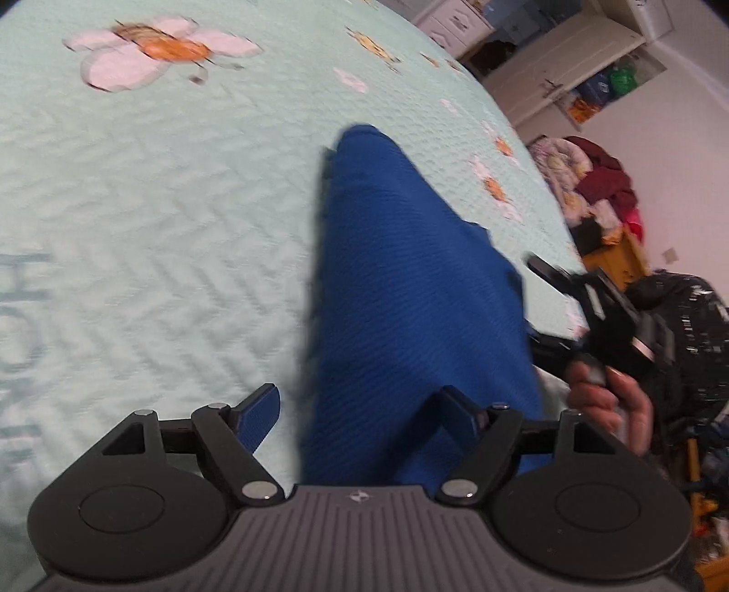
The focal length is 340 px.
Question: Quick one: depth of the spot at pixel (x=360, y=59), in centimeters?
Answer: 40cm

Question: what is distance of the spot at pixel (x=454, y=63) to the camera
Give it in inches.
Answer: 41in

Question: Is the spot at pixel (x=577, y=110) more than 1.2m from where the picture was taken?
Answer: Yes

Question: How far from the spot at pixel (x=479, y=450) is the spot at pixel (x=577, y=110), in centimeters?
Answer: 296cm

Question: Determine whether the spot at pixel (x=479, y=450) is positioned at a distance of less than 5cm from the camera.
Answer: No

